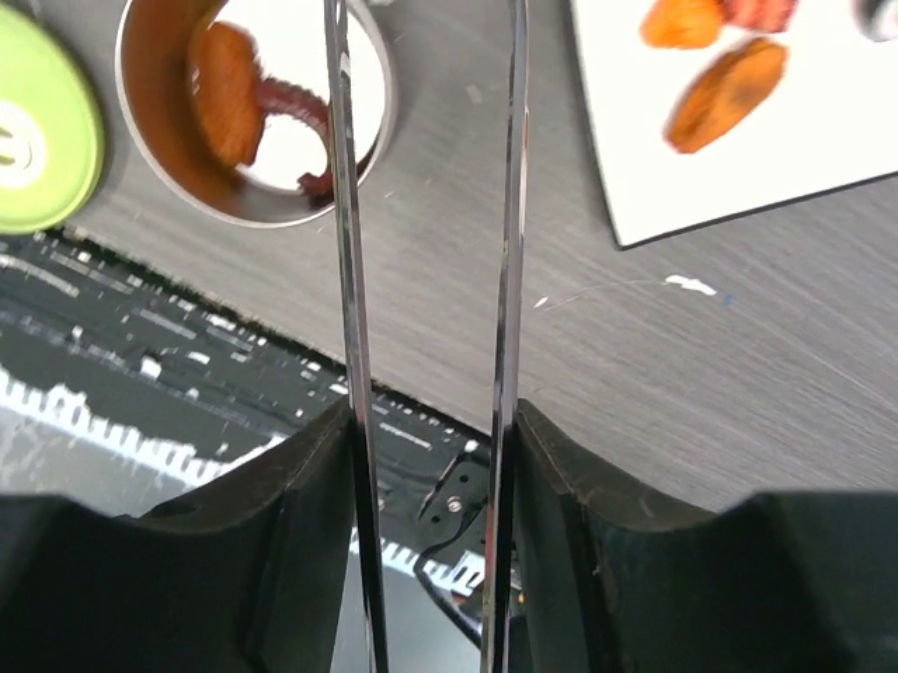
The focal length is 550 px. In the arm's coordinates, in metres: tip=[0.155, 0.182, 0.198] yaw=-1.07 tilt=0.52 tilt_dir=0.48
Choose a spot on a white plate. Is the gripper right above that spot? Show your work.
White plate: pixel (821, 133)
Spot straight below the gripper: (435, 263)
Offset right in the picture: about 0.203 m
Offset up in the picture: about 0.071 m
Picture right, in the arm's axes = (cos(yaw), sin(yaw)) = (cos(-1.07), sin(-1.07)) = (0.480, -0.877)
Picture up, in the arm's axes = (-sin(yaw), cos(yaw)) = (0.877, 0.480)
Move = offset right * picture right + offset up * picture up = 0.203 * (0.480, -0.877) + 0.071 * (0.877, 0.480) = (0.160, -0.144) m
New position = tip + move = (0.155, 0.182) + (0.160, -0.144) = (0.315, 0.038) m
Distance to move = sqrt(0.160^2 + (-0.144)^2) = 0.215 m
Lined up (within 0.02 m)? 0.215 >= 0.02, so no
